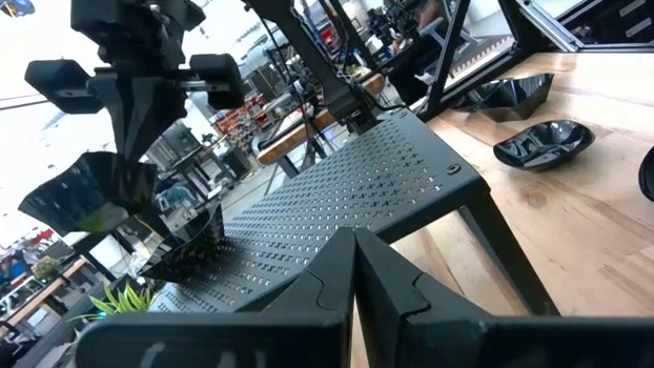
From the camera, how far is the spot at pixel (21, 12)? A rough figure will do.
329 centimeters.
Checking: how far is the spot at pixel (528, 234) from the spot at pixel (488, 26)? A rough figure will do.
68 centimeters.
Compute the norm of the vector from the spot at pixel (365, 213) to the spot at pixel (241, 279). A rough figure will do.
12 centimeters.
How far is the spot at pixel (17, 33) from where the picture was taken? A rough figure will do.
331 centimeters.
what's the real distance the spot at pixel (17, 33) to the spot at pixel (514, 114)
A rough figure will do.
454 centimeters.
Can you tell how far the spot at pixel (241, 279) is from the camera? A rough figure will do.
28 centimeters.
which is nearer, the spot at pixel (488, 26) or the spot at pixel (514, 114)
The spot at pixel (514, 114).
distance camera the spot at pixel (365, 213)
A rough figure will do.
24 centimeters.
